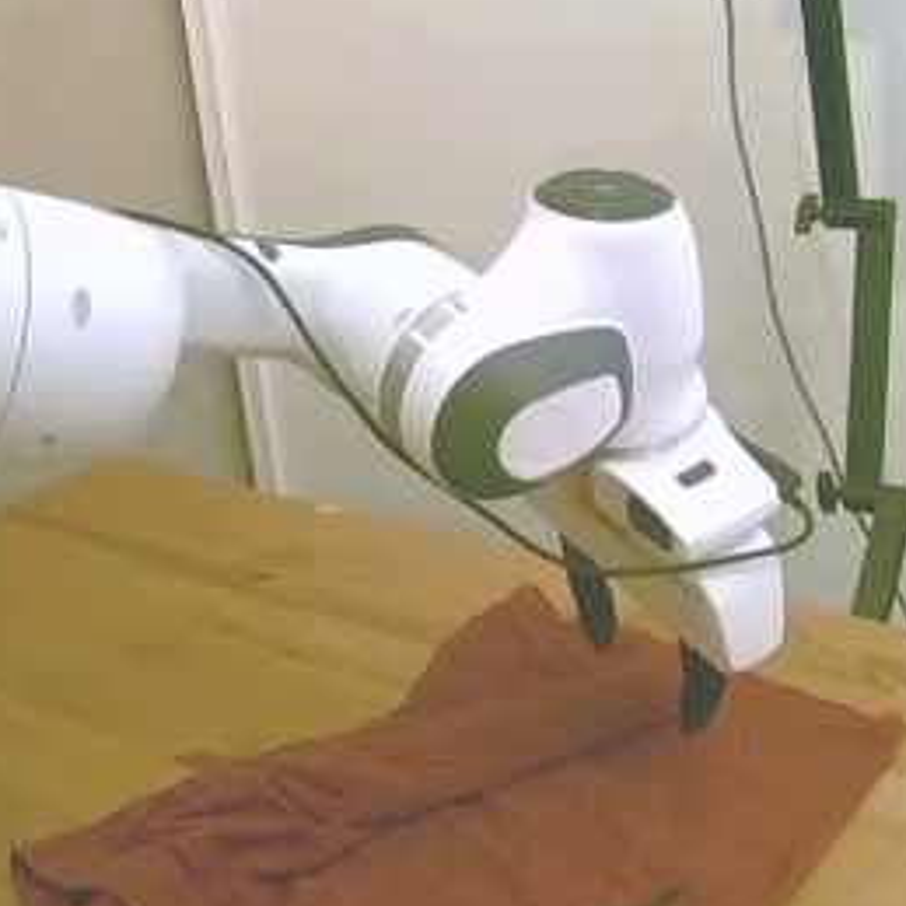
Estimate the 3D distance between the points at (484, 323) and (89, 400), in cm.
21.4
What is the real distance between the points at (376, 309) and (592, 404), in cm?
11.7
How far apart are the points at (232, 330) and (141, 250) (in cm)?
15.5
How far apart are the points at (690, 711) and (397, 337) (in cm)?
30.7
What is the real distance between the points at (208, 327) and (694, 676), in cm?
34.6
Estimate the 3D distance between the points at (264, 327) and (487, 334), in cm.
11.7
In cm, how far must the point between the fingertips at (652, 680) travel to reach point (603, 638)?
4.1
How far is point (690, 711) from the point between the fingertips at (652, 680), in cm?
5.6
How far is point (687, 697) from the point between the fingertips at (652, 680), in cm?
5.9
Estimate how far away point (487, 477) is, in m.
0.636
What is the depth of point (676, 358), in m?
0.676
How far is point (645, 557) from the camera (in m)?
0.748
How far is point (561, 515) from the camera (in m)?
0.825
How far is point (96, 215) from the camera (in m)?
0.521
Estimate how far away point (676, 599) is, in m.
0.733
